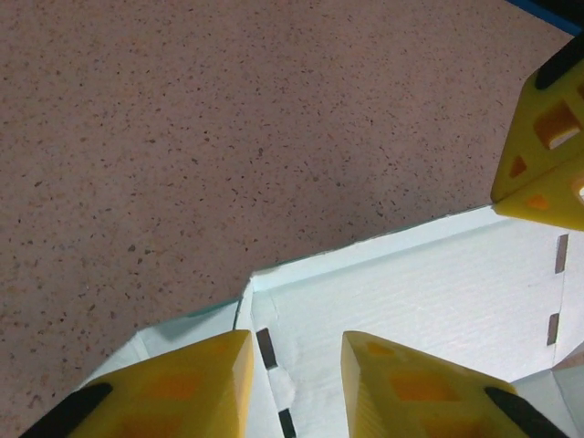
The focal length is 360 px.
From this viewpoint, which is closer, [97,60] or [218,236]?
[218,236]

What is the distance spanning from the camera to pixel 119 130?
239 millimetres

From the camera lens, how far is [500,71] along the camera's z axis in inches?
14.76

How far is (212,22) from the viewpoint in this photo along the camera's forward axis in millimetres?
307

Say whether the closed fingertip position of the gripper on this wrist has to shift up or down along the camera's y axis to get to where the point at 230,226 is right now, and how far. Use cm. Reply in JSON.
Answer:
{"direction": "up", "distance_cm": 2.9}

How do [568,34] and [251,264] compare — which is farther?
[568,34]

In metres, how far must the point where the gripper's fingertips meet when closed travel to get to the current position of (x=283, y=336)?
0.05

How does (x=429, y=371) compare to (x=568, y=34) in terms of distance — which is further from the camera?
(x=568, y=34)

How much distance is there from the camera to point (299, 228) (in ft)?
0.78

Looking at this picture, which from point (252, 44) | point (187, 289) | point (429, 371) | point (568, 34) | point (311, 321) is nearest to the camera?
point (429, 371)

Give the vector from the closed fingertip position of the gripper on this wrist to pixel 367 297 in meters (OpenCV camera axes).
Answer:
(0.030, -0.001, 0.055)

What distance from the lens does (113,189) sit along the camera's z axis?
21.9 centimetres

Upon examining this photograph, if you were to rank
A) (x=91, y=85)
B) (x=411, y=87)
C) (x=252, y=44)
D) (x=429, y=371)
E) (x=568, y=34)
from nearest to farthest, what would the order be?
(x=429, y=371), (x=91, y=85), (x=252, y=44), (x=411, y=87), (x=568, y=34)

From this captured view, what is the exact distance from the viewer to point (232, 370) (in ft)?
0.23

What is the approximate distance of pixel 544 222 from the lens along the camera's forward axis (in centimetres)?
10.0

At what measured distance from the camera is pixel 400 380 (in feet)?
0.22

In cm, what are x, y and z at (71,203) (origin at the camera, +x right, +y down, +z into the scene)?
(-13.1, -0.9, 20.9)

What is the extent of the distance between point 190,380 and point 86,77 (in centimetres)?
26.1

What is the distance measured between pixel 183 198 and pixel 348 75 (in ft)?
0.62

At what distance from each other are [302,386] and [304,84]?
0.771ft

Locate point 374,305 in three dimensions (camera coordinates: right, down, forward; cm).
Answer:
(3.5, 3.7, 15.1)

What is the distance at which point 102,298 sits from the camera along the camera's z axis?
7.49 inches

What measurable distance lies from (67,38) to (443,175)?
31.0 cm

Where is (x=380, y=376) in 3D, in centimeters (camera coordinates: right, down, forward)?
(1.7, 3.0, 6.7)

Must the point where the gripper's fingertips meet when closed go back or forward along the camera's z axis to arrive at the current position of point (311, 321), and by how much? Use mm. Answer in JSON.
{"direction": "forward", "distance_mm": 51}

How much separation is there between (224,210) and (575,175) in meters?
0.18

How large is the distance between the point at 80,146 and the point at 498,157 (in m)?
0.33
